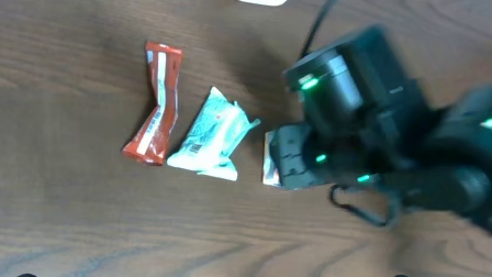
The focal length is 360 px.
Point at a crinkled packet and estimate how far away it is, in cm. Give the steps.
Pixel: (221, 128)
Endpoints: (199, 174), (240, 108)
Size in pixels = sqrt((240 - 199)^2 + (174 - 108)^2) = 78 px
Physical size ≈ 10.3 cm
Distance = focal length * physical size / size in pixels = 360 * 10.3 / 78 = 47.5 cm
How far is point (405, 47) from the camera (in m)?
0.648
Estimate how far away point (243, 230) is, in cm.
46.6
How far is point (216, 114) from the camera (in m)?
0.458
